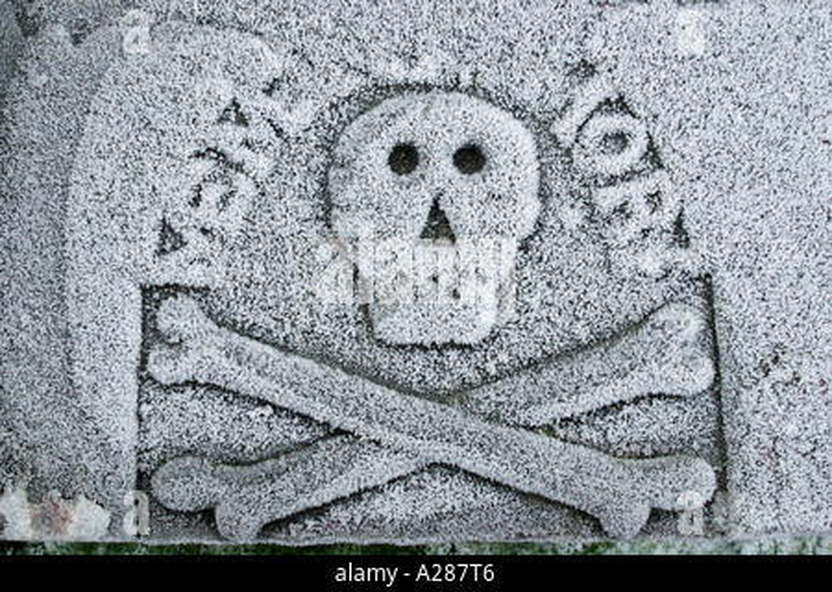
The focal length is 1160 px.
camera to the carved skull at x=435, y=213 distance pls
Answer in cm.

75.3 centimeters.

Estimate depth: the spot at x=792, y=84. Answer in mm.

It's 747 millimeters away.

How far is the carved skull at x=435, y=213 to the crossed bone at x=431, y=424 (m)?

It comes to 0.136 meters.

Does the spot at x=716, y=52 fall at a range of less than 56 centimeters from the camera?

no

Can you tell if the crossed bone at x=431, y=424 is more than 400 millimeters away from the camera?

yes

